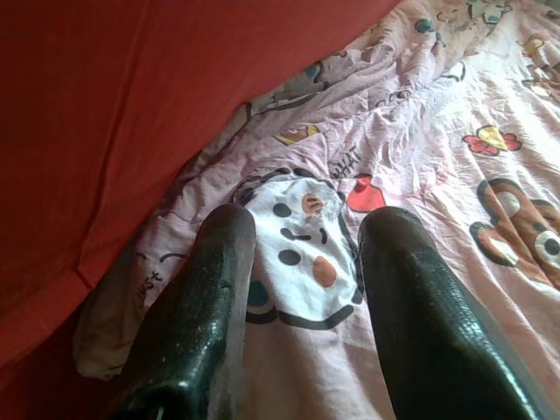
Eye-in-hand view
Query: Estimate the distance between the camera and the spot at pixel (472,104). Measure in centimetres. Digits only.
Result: 63.2
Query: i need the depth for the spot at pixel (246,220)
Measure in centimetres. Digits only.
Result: 10.0
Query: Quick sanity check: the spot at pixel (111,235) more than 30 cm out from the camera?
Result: yes
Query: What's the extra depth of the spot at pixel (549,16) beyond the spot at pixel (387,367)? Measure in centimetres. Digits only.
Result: 95.0
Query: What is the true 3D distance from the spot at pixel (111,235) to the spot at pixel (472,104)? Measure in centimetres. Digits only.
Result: 63.1
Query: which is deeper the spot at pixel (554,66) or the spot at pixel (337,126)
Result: spot at pixel (554,66)
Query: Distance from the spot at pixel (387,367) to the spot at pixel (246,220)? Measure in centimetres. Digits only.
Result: 5.1
